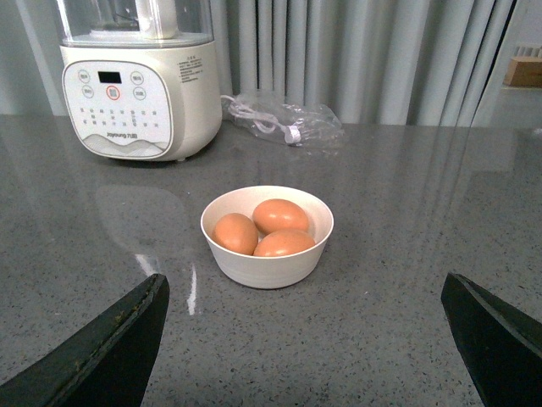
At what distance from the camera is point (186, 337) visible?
0.246 metres

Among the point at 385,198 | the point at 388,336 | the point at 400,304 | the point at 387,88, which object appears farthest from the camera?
the point at 387,88

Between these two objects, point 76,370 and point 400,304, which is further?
point 400,304

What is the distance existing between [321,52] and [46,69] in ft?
1.841

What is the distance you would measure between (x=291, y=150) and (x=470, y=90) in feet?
1.299

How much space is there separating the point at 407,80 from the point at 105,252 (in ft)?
2.054

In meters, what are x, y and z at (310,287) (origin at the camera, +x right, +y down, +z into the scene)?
(0.033, 0.068, 0.291)

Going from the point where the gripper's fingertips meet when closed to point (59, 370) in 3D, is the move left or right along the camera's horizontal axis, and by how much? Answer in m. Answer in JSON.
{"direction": "left", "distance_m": 0.047}

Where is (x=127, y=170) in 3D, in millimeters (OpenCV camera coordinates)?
(-213, -54, 495)

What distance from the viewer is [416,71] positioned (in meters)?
0.669

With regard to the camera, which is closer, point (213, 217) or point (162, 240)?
point (213, 217)

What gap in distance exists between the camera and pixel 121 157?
0.480 m

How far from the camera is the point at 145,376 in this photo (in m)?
0.087

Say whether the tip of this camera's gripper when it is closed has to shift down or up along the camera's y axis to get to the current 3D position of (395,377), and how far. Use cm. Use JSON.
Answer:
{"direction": "down", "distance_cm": 8.9}

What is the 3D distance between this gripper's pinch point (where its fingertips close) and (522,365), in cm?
5.6

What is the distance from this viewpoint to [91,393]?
2.55 inches

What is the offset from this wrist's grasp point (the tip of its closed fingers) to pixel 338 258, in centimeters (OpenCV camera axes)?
(5.6, 2.6, 22.5)

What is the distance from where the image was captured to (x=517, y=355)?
0.242ft

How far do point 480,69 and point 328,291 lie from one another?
59.7 cm

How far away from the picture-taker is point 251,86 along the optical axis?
2.244 feet

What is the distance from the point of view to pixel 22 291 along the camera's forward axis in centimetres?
28.5

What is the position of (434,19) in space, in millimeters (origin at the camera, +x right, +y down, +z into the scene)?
(303, -348, 619)

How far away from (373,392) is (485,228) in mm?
251

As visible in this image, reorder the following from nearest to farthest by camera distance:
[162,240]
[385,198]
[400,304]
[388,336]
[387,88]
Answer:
[388,336]
[400,304]
[162,240]
[385,198]
[387,88]

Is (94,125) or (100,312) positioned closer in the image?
(100,312)

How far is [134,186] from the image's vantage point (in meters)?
0.455

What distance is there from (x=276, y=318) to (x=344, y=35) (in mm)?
585
